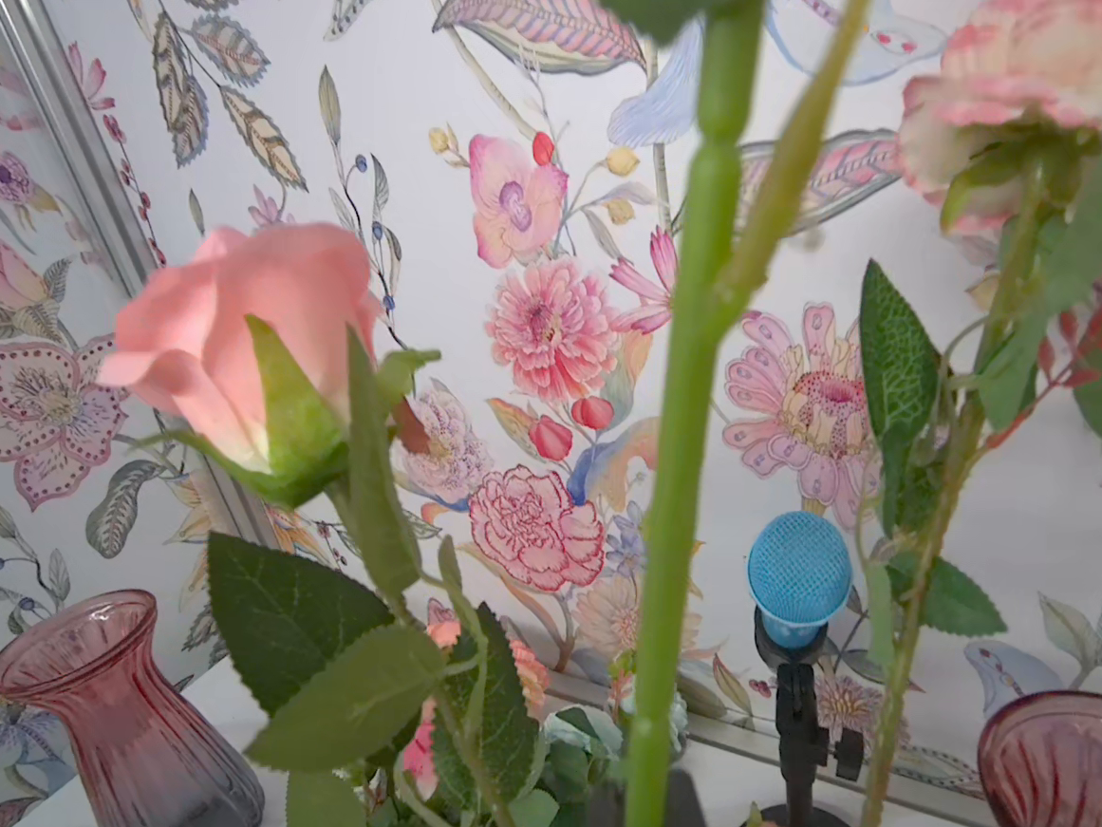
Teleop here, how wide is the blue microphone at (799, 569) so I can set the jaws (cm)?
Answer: ~4.7 cm
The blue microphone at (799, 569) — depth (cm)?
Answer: ~28.2 cm
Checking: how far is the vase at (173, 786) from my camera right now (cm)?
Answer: ~48.0 cm
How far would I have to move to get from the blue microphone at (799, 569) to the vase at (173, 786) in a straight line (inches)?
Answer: ~19.6 in
